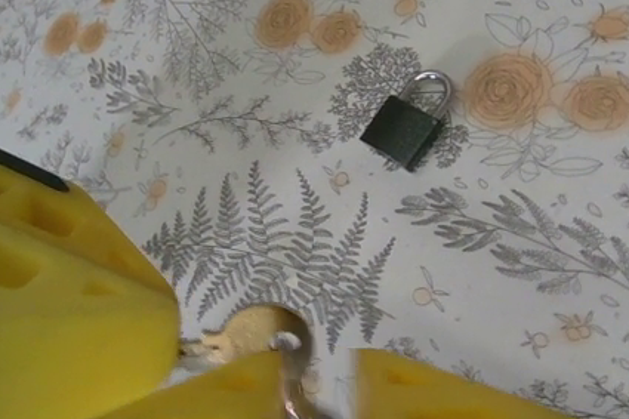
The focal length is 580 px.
remaining TCP advance to the smaller dark padlock located at [401, 131]? No need to be exact. Say it as you would aloud.
Nineteen centimetres.

Tell me which way, left or right, the TCP should go for the smaller dark padlock located at [401, 131].
Right.

